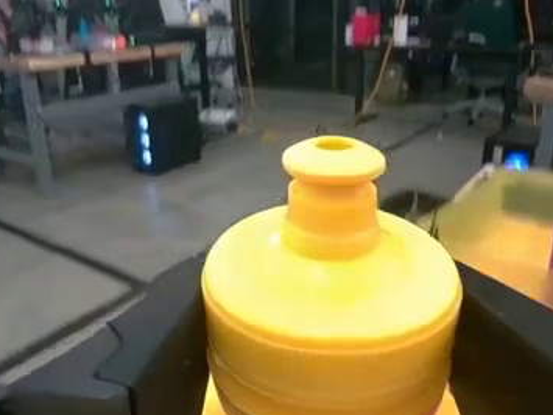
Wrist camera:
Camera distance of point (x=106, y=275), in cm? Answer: 228.9 cm
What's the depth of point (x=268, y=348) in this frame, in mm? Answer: 72 mm
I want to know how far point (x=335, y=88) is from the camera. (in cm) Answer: 544.8 cm
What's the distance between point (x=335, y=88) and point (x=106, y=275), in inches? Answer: 150.1 in
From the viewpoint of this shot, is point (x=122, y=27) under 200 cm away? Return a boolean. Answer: False
